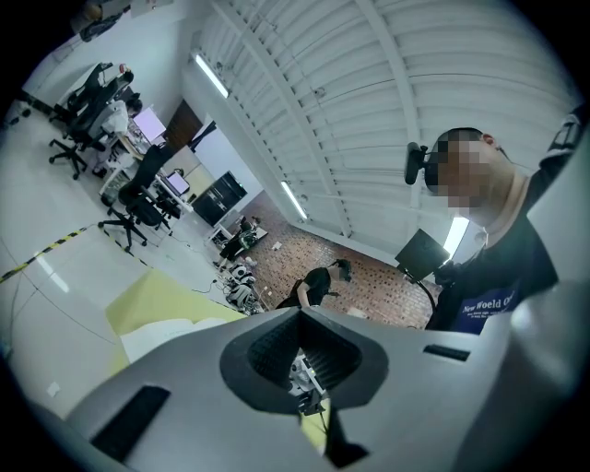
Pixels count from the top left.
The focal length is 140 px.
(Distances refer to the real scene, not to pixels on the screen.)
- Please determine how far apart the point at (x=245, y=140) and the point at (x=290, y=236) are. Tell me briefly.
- It comes to 10.4 feet.
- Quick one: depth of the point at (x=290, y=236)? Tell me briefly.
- Estimated at 15.2 feet.
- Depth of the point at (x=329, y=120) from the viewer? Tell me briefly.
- It's 5.4 feet away.
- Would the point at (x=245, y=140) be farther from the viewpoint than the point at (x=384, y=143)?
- yes
